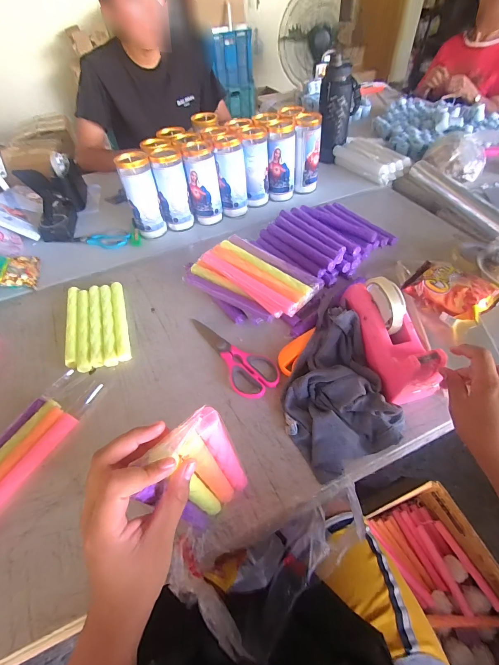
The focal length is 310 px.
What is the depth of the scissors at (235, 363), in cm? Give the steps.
Edges: (191, 322), (278, 370)
Actual size across the line of sight ≈ 17.0 cm
Size in pixels = sqrt((278 - 191)^2 + (370 - 322)^2) = 99 px
Depth = focal length * actual size / size in pixels = 310 * 17.0 / 99 = 53.2 cm
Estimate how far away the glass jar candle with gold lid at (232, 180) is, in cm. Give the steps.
Edges: (225, 132), (238, 217)
Actual size across the line of sight ≈ 21.9 cm
Size in pixels = sqrt((238 - 225)^2 + (217 - 132)^2) = 86 px
Depth = focal length * actual size / size in pixels = 310 * 21.9 / 86 = 78.9 cm
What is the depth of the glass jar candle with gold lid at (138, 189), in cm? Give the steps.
Edges: (129, 151), (153, 239)
Actual size across the line of sight ≈ 21.8 cm
Size in pixels = sqrt((153 - 129)^2 + (239 - 151)^2) = 91 px
Depth = focal length * actual size / size in pixels = 310 * 21.8 / 91 = 74.3 cm
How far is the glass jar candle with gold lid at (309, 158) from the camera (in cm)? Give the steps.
Edges: (308, 111), (307, 193)
Actual size across the line of sight ≈ 22.1 cm
Size in pixels = sqrt((308 - 307)^2 + (193 - 111)^2) = 82 px
Depth = focal length * actual size / size in pixels = 310 * 22.1 / 82 = 83.5 cm
